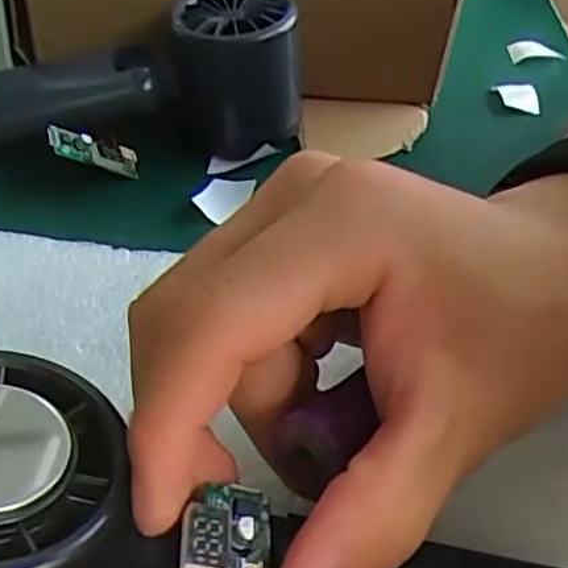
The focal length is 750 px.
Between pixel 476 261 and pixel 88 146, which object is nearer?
pixel 476 261

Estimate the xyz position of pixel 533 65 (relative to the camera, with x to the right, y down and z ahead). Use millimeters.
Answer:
(138, -121, 435)

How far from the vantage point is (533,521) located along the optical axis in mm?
200

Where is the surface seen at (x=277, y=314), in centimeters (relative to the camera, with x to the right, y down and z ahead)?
(-0.1, 0.5, 13.4)

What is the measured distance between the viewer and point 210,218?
11.80 inches

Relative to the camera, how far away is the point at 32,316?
0.237 metres

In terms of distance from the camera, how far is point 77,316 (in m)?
0.240

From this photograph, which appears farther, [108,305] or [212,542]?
[108,305]

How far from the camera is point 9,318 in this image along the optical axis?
0.235 metres

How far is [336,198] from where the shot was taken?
0.466 feet

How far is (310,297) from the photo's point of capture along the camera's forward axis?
13.6 centimetres

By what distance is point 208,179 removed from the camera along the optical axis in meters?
0.320

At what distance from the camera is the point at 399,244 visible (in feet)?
0.467

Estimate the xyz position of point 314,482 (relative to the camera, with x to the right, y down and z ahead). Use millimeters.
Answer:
(7, 45, 167)

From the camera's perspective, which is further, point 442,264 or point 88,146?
point 88,146

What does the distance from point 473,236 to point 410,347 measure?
0.027m

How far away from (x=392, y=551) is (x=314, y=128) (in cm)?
25.6

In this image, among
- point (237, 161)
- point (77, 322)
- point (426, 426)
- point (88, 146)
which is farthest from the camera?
point (237, 161)

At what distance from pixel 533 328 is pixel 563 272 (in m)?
0.018

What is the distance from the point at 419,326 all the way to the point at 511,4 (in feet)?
1.514

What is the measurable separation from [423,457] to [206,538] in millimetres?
44

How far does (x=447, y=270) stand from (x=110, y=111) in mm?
209

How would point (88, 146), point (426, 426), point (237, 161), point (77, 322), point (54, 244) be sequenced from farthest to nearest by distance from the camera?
point (237, 161)
point (88, 146)
point (54, 244)
point (77, 322)
point (426, 426)
